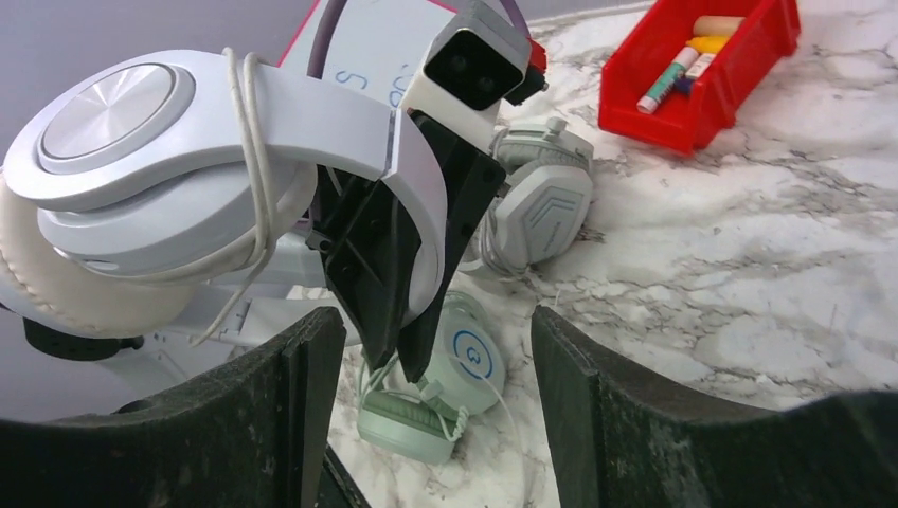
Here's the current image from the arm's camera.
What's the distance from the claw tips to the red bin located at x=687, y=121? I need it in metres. Something like 0.377 m.
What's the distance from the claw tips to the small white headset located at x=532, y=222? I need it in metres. Something like 0.316 m.
